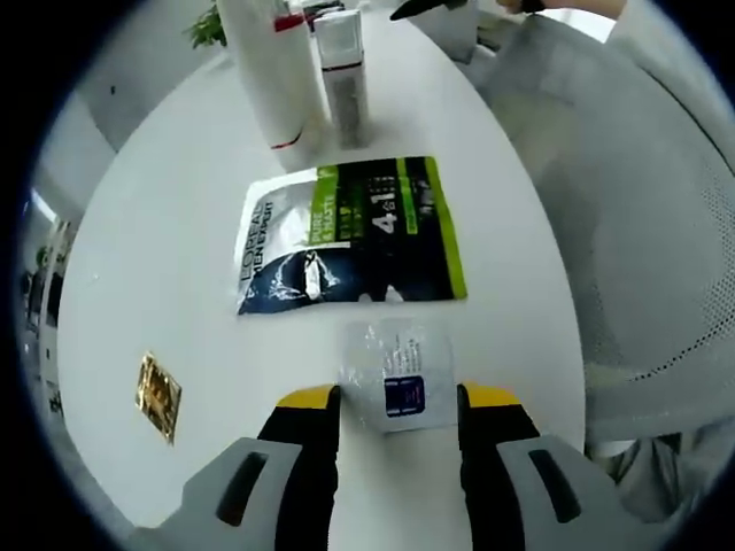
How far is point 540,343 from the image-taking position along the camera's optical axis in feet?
0.436

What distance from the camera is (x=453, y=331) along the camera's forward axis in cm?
13.7

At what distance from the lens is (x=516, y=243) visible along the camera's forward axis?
157 millimetres

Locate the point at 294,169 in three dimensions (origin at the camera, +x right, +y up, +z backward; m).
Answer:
(-0.082, 0.097, -0.179)

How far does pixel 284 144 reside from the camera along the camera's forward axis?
14.8cm

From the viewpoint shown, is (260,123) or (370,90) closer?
(260,123)

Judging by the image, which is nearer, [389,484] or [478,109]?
[389,484]

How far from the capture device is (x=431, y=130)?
0.199 meters

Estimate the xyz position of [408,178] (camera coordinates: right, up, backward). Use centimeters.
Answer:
(1.3, 7.9, -17.2)

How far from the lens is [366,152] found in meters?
0.187

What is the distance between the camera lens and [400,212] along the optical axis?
161mm

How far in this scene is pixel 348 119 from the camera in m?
0.157

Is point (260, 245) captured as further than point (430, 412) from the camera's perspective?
Yes

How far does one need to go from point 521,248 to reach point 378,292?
10.6 cm

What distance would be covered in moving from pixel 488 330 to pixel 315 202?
5.74 inches

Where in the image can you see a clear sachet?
(396, 373)

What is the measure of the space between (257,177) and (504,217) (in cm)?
21.2
